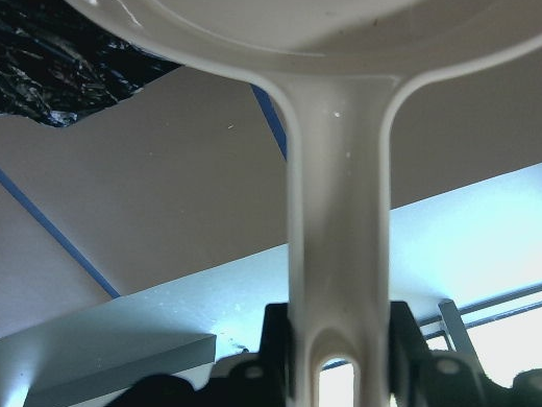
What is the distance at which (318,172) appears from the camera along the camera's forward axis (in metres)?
0.15

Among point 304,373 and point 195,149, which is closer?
point 304,373

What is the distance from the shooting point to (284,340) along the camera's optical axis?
0.13m

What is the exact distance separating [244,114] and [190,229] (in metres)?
0.14

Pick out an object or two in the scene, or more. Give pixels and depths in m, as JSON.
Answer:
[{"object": "beige dustpan", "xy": [326, 23], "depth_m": 0.198}]

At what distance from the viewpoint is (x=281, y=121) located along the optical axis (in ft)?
1.29

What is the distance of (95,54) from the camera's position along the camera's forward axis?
0.27 meters

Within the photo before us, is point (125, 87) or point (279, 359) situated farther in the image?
point (125, 87)

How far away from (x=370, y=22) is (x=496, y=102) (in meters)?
0.26

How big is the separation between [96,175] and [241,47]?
0.28 metres

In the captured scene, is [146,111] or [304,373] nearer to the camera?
[304,373]

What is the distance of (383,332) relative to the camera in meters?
0.15

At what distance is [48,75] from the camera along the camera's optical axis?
0.881 feet

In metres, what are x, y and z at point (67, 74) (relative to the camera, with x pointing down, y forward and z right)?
(-0.069, 0.269, -0.109)

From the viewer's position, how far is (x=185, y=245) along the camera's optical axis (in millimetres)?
493

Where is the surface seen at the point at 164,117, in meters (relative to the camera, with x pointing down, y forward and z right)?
(-0.070, 0.403, -0.086)

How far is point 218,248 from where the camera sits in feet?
1.64

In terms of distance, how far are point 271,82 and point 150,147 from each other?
288mm
